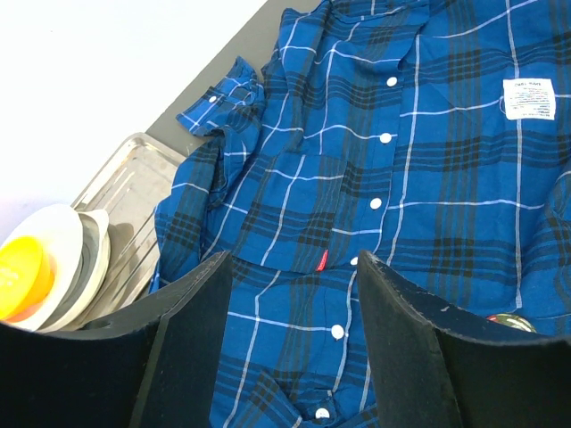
(1) If the white label moves right, does it get farther from the gripper? Return a boolean.
Solution: True
(2) relative to the white label, is the shirt at column 376, row 142 left or right in the picture?
Solution: Left.
